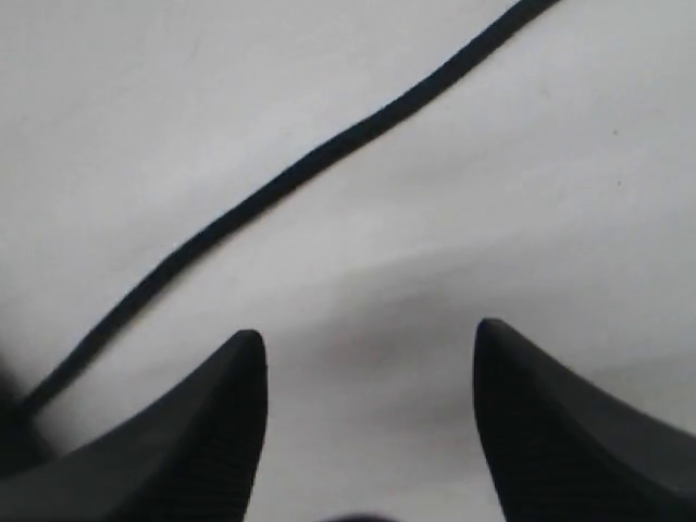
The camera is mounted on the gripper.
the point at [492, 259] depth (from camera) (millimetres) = 164
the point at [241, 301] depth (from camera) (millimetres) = 177
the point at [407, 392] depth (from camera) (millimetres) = 171
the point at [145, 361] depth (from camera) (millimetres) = 185
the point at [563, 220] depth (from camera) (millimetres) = 160
